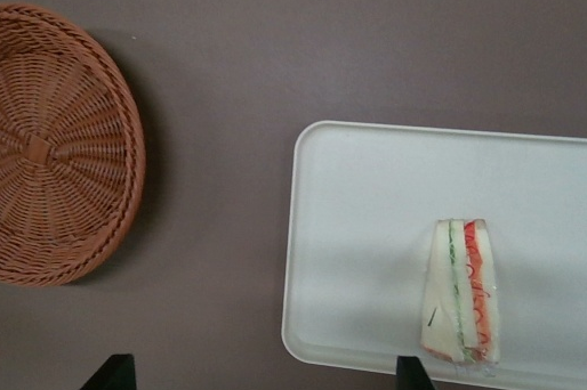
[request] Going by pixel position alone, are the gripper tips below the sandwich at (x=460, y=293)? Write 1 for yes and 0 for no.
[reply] 1.
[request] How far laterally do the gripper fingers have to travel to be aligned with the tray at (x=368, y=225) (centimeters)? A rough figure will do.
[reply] Around 8 centimeters right.
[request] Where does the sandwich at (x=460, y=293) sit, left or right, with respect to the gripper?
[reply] Going by the photo, right.
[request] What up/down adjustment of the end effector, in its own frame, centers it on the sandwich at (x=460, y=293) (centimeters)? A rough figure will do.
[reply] Move the gripper 6 centimeters down.
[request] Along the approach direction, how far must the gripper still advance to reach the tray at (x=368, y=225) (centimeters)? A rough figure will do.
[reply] 31 centimeters in the pointing direction.
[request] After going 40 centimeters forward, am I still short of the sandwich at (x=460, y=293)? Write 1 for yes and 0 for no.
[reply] 0
